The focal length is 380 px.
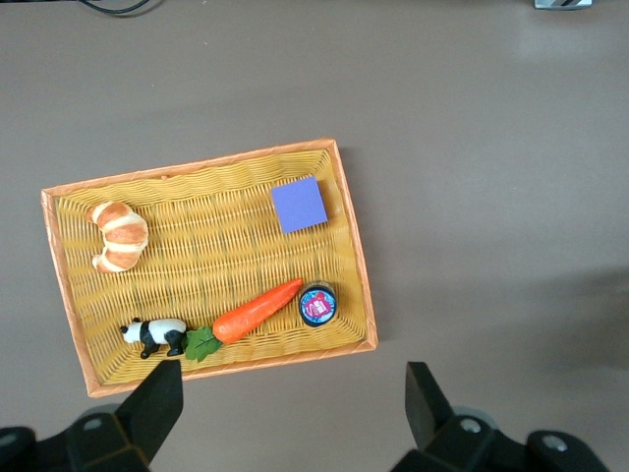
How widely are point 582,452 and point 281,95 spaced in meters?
0.540

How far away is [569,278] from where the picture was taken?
564 millimetres

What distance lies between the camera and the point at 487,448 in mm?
96

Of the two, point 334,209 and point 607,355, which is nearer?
point 334,209

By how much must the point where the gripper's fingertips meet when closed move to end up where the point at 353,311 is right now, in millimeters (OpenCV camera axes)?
(59, 35, 360)

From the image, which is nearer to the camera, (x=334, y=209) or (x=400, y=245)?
(x=334, y=209)

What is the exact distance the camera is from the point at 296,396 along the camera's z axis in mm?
567

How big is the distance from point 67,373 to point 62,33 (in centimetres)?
49.6

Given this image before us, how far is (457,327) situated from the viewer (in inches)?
22.25

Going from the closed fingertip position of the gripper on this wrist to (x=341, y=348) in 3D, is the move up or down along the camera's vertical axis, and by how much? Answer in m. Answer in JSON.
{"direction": "down", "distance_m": 0.081}

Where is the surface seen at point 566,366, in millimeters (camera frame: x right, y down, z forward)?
(375, 190, 569)

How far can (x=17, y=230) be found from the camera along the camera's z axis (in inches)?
21.82

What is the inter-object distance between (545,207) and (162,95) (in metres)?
0.586

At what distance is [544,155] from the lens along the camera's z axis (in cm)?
55.7

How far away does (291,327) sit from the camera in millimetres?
554

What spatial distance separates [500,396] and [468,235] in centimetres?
24.9

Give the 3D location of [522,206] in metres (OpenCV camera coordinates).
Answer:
(0.302, -0.049, 0.560)

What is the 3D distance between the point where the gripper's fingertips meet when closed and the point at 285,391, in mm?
436

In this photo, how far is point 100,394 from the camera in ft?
1.643

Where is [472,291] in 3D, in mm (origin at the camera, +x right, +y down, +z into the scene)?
(229, 76, 564)

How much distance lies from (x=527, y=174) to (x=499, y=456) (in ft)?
1.807

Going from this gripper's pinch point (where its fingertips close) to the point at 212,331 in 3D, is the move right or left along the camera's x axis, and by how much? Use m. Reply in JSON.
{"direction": "left", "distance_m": 0.134}

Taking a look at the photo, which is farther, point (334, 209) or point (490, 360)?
point (490, 360)

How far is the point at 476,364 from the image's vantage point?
567 mm

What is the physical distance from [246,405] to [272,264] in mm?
217
